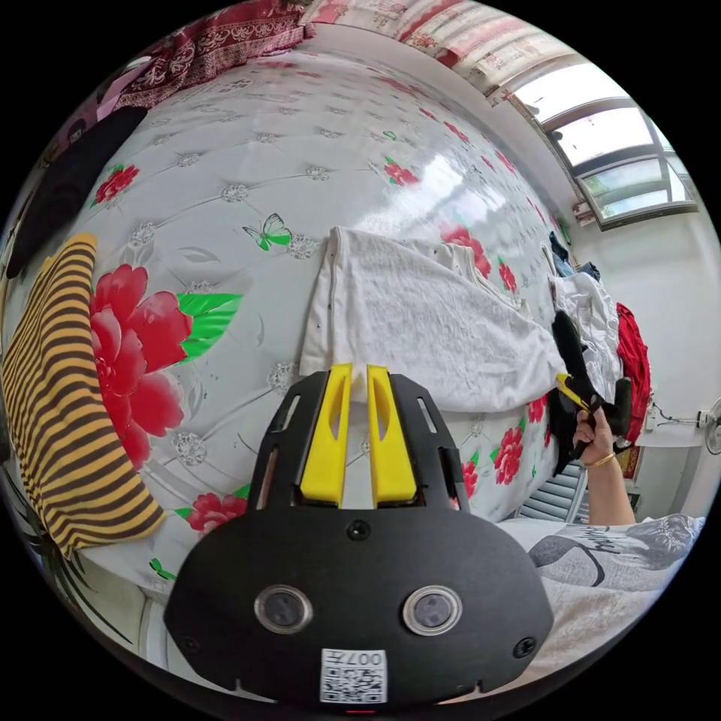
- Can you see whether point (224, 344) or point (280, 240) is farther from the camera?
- Point (280, 240) is farther.
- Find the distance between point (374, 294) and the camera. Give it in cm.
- Somewhere near 21 cm.
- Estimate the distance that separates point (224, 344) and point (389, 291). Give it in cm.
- It's about 17 cm.
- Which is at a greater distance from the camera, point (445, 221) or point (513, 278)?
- point (513, 278)
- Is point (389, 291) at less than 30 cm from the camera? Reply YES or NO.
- YES.
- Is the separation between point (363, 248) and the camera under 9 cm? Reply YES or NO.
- NO.
